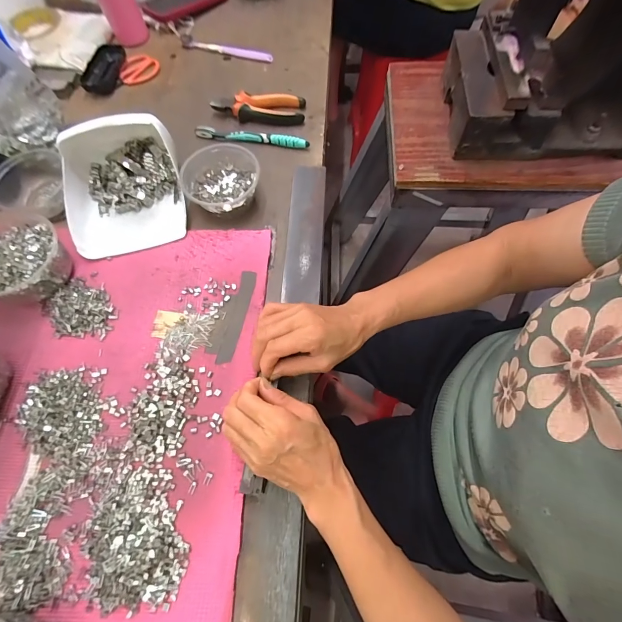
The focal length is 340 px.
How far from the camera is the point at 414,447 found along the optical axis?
1.834 feet

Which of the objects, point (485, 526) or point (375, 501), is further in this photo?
point (375, 501)

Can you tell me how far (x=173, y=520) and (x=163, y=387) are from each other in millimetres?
135

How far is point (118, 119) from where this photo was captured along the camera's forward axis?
456 millimetres

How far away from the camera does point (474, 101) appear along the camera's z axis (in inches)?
19.66

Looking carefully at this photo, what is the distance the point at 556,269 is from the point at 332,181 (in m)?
1.141

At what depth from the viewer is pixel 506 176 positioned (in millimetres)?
549

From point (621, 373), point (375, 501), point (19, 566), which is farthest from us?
point (375, 501)

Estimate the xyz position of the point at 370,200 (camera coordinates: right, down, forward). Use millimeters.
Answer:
(176, -326, 1011)

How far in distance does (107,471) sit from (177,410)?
0.295 ft

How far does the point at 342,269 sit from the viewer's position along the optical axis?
1296 mm

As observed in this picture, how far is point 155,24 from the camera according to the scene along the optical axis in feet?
2.198

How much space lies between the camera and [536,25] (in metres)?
0.455

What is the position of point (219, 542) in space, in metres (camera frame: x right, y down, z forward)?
(-0.089, 0.225, 0.334)

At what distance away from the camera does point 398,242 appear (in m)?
0.705

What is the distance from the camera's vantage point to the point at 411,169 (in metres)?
0.565

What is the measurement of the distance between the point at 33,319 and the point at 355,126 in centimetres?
128.6

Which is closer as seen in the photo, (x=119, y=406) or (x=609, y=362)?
(x=609, y=362)

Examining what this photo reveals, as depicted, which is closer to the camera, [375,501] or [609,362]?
[609,362]

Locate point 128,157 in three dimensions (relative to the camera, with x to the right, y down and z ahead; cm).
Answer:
(-26.4, -22.1, 49.6)

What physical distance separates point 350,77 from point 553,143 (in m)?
1.271

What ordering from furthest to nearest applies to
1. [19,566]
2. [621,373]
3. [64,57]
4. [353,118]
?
[353,118] > [64,57] > [19,566] > [621,373]

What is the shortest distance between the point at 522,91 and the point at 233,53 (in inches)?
19.52
